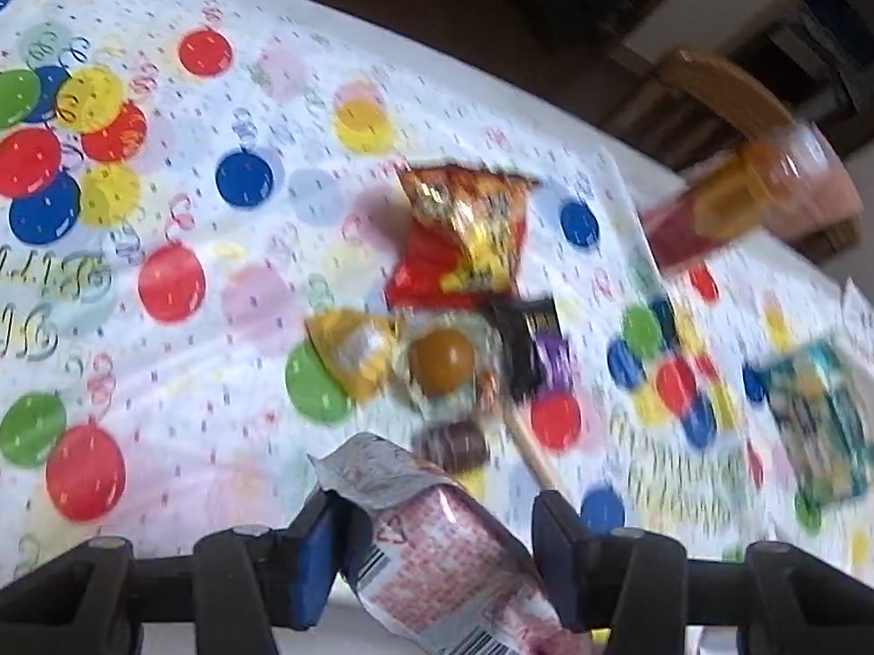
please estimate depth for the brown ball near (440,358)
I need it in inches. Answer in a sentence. The camera sees the brown ball near (440,358) at a depth of 15.4 in.
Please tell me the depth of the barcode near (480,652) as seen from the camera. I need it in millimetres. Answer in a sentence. The camera is separated from the barcode near (480,652) by 130 mm.
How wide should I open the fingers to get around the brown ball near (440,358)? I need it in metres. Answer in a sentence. The brown ball near (440,358) has a width of 0.041 m.
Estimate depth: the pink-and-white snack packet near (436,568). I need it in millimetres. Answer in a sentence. The camera is separated from the pink-and-white snack packet near (436,568) by 131 mm.
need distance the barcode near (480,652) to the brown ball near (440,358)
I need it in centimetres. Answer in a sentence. A string stretched from the barcode near (480,652) to the brown ball near (440,358) would measure 26.8 cm.
